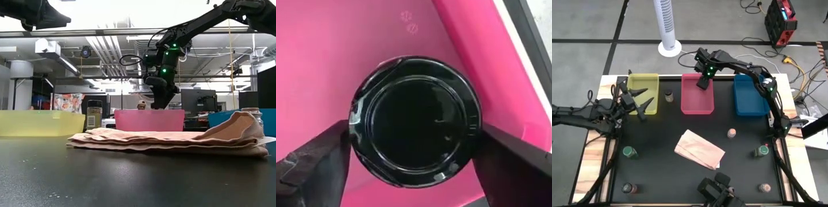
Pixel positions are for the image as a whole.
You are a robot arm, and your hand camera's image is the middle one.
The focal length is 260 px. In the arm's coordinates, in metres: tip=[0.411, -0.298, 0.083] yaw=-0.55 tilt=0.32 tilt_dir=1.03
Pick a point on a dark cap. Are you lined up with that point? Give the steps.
Dark cap: at (414, 121)
Where the gripper would land: (416, 132)
Error right in the image ≈ -0.003 m
Error up in the image ≈ 0.007 m
Image right, in the arm's axes = (cos(yaw), sin(yaw)) = (cos(-0.55), sin(-0.55)) = (0.853, -0.523)
Image up, in the arm's axes = (-sin(yaw), cos(yaw)) = (0.523, 0.853)
Move = error right · image right + error up · image up = -0.003 · (0.853, -0.523) + 0.007 · (0.523, 0.853) = (0.001, 0.008) m
New position = tip + move = (0.411, -0.298) + (0.001, 0.008) = (0.412, -0.290) m
Length of the move = √(0.001² + 0.008²) = 0.008 m
Lined up (within 0.02 m)? 0.008 < 0.02, so yes
